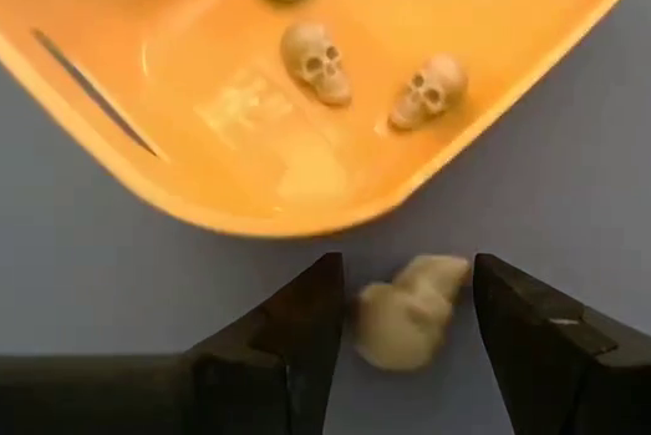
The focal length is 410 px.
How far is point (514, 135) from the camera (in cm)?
12.1
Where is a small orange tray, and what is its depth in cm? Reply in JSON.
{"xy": [296, 135], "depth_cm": 11.4}
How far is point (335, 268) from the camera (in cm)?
9.4
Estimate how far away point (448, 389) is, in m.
0.104
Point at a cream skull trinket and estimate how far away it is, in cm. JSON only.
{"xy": [407, 307], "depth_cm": 9.6}
